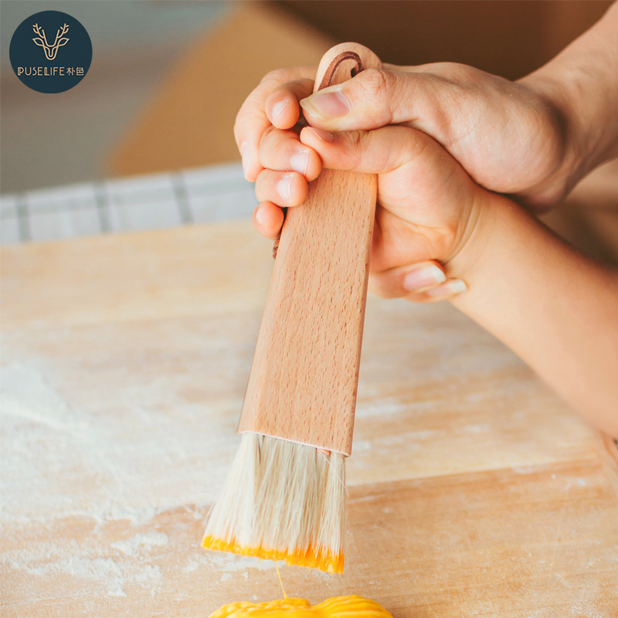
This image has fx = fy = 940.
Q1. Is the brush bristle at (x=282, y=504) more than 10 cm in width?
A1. no

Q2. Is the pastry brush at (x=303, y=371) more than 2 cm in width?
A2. yes

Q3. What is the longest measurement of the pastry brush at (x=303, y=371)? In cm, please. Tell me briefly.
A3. around 20.0 cm

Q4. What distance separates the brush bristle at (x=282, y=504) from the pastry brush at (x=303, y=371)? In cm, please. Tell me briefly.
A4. About 5.2 cm, straight-line.

